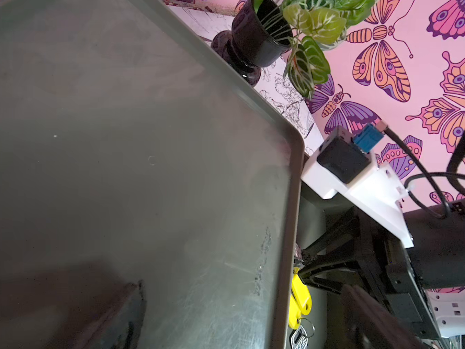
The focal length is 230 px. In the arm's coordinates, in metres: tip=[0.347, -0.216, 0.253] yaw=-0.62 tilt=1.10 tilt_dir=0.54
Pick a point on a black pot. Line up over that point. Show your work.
Black pot: at (246, 46)
Going straight down, the gripper lands at: (201, 297)
Gap right in the image ≈ 0.082 m
Gap up in the image ≈ 0.320 m
Image right, in the arm's axes = (cos(yaw), sin(yaw)) = (cos(-0.62), sin(-0.62)) = (0.814, -0.581)
Image up, in the arm's axes = (-sin(yaw), cos(yaw)) = (0.581, 0.814)
Move = gap right × image right + gap up × image up = 0.082 × (0.814, -0.581) + 0.320 × (0.581, 0.814) = (0.253, 0.213) m
New position = tip + move = (0.347, -0.216) + (0.253, 0.213) = (0.600, -0.003) m
Length of the move = √(0.253² + 0.213²) = 0.331 m
Lined up already (within 0.02 m)? 0.331 ≥ 0.02, so no
